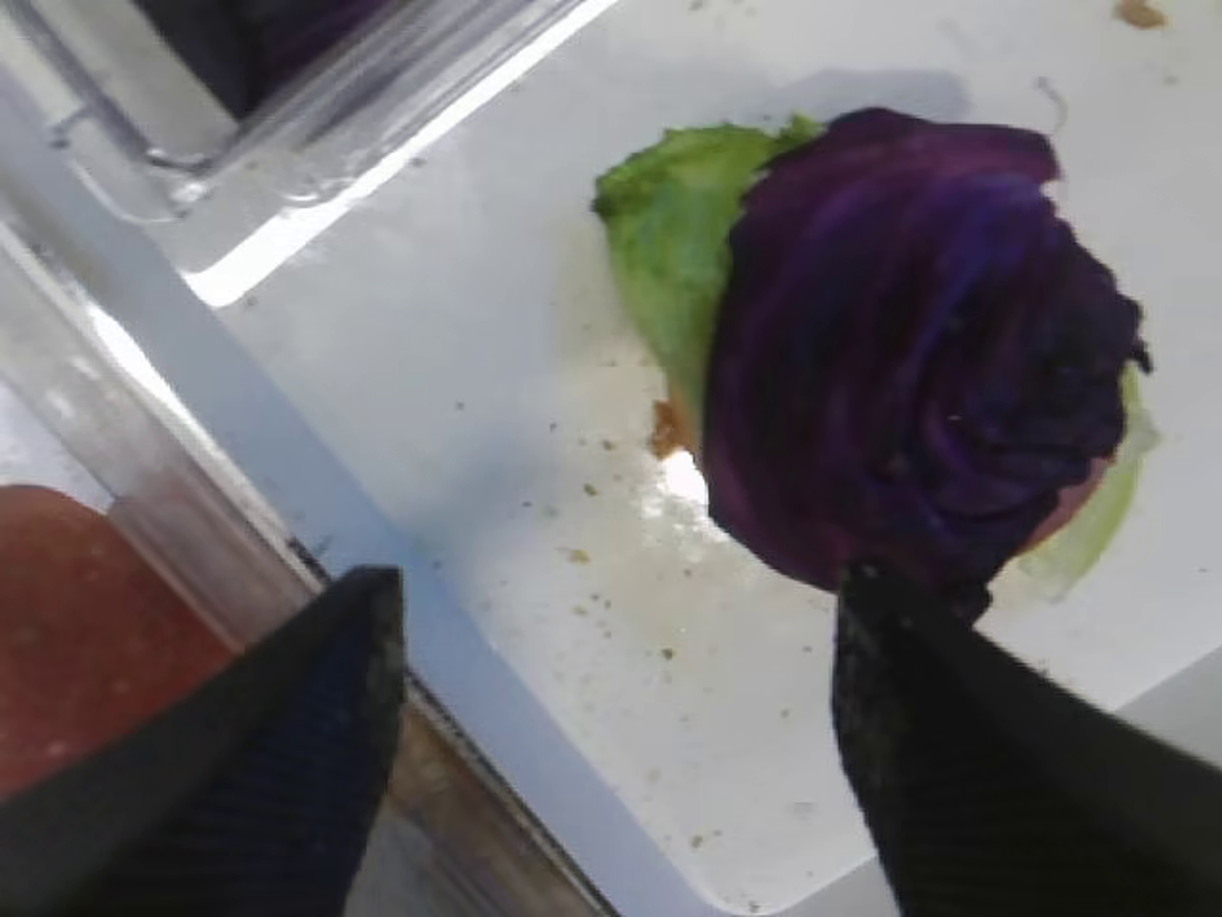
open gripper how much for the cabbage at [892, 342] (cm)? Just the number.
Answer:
7.7
